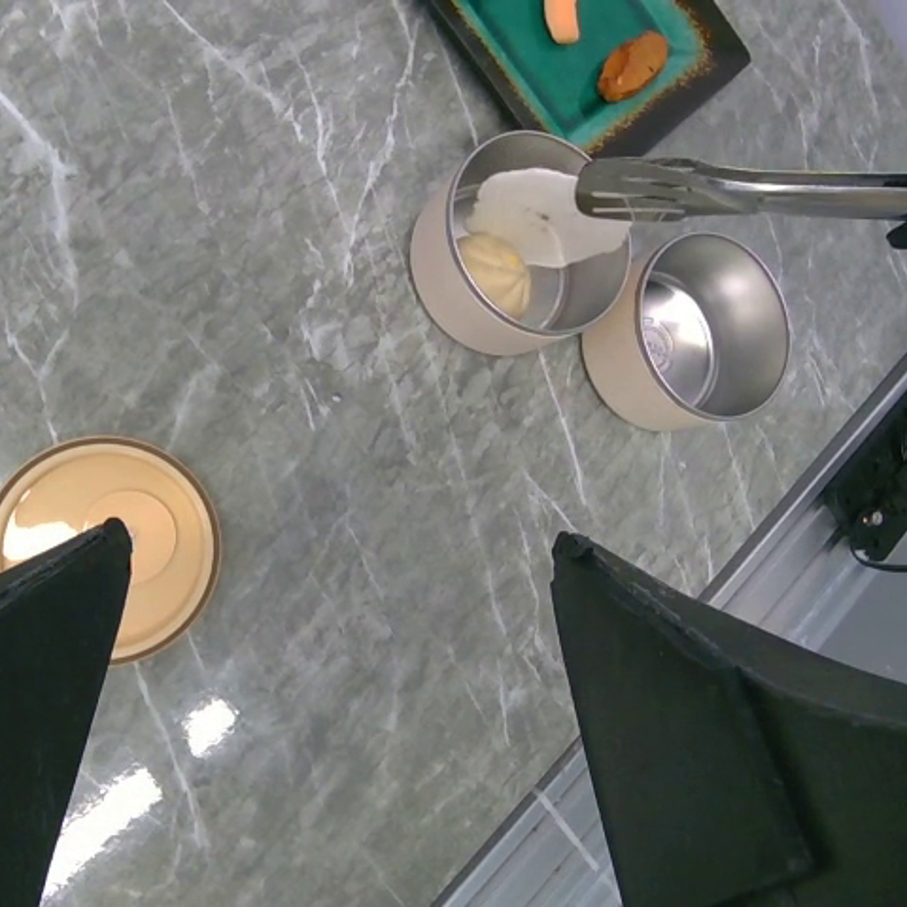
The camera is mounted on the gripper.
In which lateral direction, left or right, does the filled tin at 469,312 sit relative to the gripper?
right
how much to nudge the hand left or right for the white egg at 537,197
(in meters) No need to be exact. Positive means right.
0.09
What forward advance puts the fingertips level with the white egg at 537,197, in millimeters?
276
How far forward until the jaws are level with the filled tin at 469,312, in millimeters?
241
